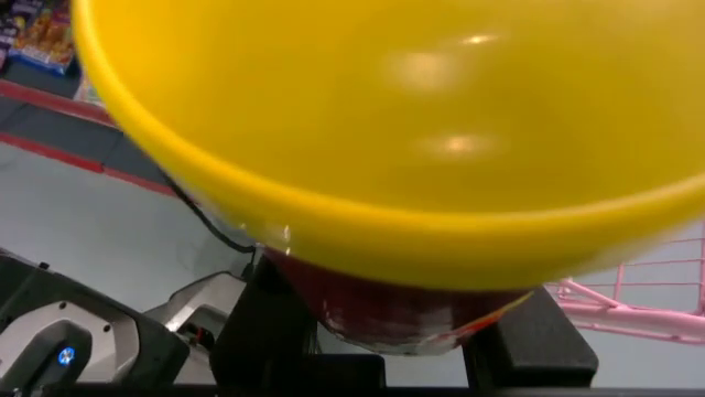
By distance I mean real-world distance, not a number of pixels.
Question: What's the spatial distance between the spot at pixel column 167, row 272 and the spot at pixel column 132, row 211?
Answer: about 0.9 feet

Question: between the spot at pixel column 65, row 36 and the spot at pixel column 25, row 173 which is further from camera
Answer: the spot at pixel column 25, row 173

Question: What distance is the spot at pixel column 74, row 67 from the camera at?
Answer: about 2.7 feet

Question: Please report the distance between the lens and the spot at pixel column 167, row 272.
Answer: about 4.0 feet

